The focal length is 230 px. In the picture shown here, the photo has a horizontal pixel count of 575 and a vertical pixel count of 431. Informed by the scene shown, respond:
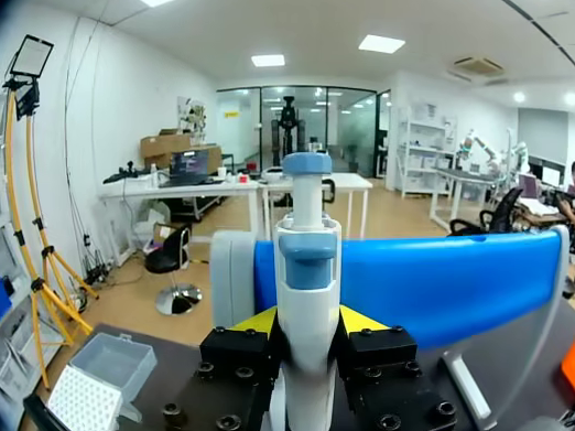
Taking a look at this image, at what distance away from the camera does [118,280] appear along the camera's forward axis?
1686 millimetres

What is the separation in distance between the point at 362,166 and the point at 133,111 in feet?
16.473

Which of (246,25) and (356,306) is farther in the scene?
(246,25)

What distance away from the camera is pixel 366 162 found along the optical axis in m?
5.485

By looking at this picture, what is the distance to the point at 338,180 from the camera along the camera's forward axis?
5.676ft

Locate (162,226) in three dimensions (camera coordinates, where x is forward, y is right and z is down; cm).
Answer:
(177.6, -105.8, 8.7)

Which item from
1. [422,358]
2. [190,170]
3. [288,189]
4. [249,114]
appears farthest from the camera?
[249,114]

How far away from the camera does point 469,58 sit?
2.104 m

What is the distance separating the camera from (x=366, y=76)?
4503mm

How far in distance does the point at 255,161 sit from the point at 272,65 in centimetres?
236.9

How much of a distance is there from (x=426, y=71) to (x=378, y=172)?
2759 mm

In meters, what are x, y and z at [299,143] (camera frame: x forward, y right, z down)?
(2.955, 0.142, -0.934)

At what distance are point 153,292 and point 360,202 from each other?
3215mm

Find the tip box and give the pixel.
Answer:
(84, 399)

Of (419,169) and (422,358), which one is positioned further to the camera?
(419,169)

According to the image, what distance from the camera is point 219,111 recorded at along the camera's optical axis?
528.1 cm

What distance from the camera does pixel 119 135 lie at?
210.8 centimetres

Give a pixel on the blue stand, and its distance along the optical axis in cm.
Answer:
(438, 281), 10.2 cm

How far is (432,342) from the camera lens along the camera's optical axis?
0.345 ft
